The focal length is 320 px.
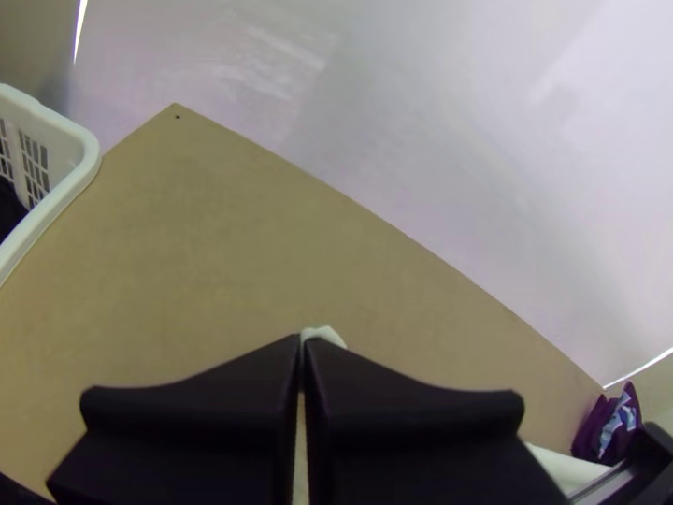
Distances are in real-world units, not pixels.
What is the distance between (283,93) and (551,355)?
0.67 metres

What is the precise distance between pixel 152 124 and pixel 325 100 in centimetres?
25.2

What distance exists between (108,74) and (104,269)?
51.8cm

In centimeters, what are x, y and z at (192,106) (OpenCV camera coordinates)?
(-24.6, -26.0, 48.4)

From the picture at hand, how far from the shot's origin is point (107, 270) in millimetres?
208

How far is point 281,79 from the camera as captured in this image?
0.43 m

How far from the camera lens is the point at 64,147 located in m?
0.24

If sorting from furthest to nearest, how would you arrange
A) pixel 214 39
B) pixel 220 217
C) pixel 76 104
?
pixel 76 104, pixel 214 39, pixel 220 217

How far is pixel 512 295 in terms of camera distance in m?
0.63

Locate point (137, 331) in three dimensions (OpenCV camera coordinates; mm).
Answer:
(-144, 58, 199)

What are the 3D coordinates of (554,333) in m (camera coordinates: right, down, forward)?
(0.560, 0.197, 0.664)

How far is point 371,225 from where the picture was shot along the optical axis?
1.325ft

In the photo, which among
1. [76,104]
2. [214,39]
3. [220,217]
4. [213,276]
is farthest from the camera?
[76,104]

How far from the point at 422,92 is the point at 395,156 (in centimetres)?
11.5

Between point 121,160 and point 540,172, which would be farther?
point 540,172

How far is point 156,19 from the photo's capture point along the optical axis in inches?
14.60

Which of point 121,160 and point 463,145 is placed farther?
point 463,145

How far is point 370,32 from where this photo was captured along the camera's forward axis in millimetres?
362

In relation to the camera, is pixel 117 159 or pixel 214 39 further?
pixel 214 39

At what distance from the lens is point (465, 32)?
0.33 metres

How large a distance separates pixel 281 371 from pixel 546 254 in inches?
25.18

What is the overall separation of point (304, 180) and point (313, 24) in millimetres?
230

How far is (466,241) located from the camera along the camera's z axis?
1.862 ft
